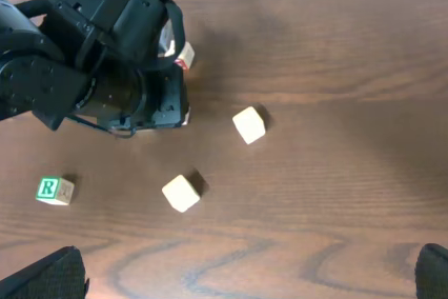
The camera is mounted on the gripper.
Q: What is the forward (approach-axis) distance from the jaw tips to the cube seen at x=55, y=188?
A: 302 mm from the fingertips.
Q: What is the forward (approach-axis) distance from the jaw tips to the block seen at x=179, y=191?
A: 278 mm from the fingertips.
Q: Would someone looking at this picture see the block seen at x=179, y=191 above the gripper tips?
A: Yes.
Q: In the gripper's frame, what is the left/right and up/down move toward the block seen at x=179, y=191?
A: Move 81 mm to the left and 147 mm down.
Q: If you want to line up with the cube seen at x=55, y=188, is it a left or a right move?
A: From what I can see, left.
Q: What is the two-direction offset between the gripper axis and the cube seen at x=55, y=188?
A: The in-plane displacement from the gripper axis to the cube seen at x=55, y=188 amounts to 247 mm to the left and 160 mm down.
